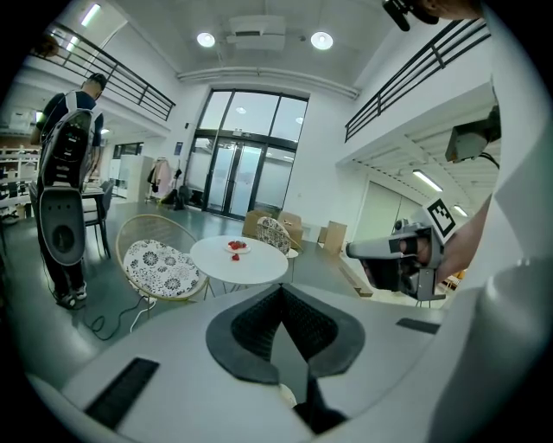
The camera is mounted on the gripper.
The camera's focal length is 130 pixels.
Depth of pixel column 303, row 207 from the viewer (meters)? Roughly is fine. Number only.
3.8
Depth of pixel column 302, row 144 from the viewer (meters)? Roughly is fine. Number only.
3.5
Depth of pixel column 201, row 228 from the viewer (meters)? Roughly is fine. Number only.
2.8
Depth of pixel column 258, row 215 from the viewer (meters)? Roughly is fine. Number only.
3.0
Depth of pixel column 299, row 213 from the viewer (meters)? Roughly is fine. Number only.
3.8
